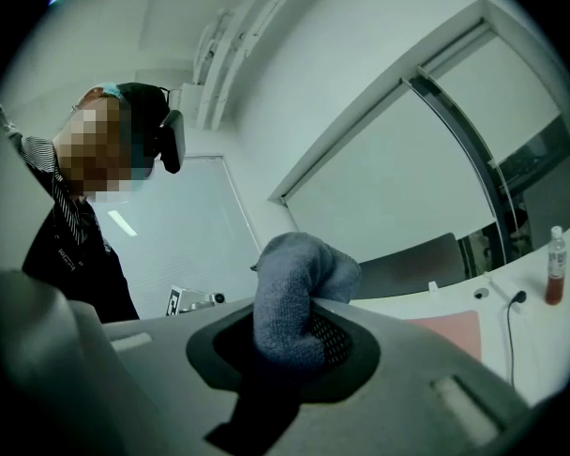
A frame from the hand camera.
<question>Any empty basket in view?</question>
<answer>no</answer>
<question>Point to the cloth, then give the depth in cm. It may not be in the frame, in which case answer "NOT_FOUND".</question>
<answer>(294, 290), 8.6cm</answer>
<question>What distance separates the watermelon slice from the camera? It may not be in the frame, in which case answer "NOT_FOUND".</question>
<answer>NOT_FOUND</answer>
<question>Estimate the camera's range to the spot at (211, 213).</question>
<answer>Close to 106.0cm.</answer>
